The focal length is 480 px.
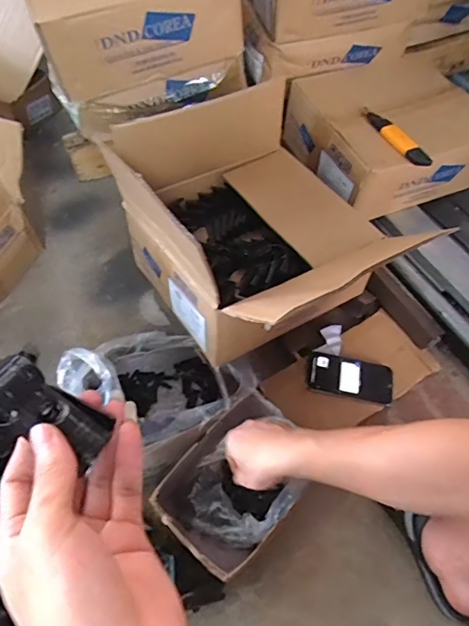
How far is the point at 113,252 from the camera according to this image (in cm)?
96.7

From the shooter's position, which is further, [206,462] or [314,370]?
[314,370]

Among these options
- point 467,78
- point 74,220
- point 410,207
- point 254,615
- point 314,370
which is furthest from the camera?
point 467,78

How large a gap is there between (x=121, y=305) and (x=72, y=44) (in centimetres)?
44.7

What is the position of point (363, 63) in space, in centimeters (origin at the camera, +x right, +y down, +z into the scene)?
(27.2, -52.5, 97.0)

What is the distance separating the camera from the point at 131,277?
3.097 feet

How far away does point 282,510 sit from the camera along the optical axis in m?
0.649

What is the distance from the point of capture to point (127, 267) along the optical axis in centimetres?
95.1

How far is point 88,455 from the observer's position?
0.287 m

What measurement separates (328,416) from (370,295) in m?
0.238

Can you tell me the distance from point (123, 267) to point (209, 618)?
59.8cm

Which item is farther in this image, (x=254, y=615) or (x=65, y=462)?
(x=254, y=615)

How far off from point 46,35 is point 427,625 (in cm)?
97.7

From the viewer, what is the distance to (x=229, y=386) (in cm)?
79.6

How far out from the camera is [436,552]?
0.625 m

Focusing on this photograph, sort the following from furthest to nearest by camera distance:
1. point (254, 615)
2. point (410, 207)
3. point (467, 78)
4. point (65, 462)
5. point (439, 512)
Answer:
1. point (467, 78)
2. point (410, 207)
3. point (254, 615)
4. point (439, 512)
5. point (65, 462)

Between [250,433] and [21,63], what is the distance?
1.019 meters

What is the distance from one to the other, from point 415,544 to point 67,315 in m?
0.669

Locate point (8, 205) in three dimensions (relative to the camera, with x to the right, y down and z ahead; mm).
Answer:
(-407, -194, 865)

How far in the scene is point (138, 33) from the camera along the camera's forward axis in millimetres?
735

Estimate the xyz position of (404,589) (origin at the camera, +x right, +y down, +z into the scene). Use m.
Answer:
(0.228, 0.368, 0.671)

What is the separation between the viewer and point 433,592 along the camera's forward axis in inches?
26.09

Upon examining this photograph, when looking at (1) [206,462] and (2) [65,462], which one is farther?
(1) [206,462]
